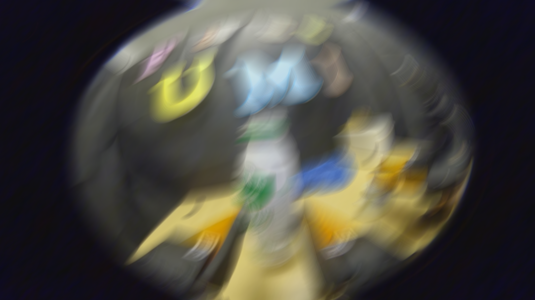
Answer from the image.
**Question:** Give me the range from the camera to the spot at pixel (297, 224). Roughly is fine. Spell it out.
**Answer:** Twelve centimetres.

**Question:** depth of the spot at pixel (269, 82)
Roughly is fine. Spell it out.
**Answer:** Fifty-seven centimetres.

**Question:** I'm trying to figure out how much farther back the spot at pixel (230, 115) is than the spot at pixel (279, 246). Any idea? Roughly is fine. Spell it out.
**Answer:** Forty-six centimetres.

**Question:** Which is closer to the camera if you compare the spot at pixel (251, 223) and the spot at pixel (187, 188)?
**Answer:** The spot at pixel (251, 223).

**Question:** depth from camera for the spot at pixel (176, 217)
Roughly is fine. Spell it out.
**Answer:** Forty centimetres.

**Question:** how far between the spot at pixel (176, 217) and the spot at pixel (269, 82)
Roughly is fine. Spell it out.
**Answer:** Eighty-one centimetres.

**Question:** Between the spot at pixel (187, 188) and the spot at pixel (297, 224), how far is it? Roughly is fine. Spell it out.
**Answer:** Sixty-five centimetres.

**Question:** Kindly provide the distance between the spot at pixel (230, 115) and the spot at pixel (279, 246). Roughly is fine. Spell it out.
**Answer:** Fifty-seven centimetres.

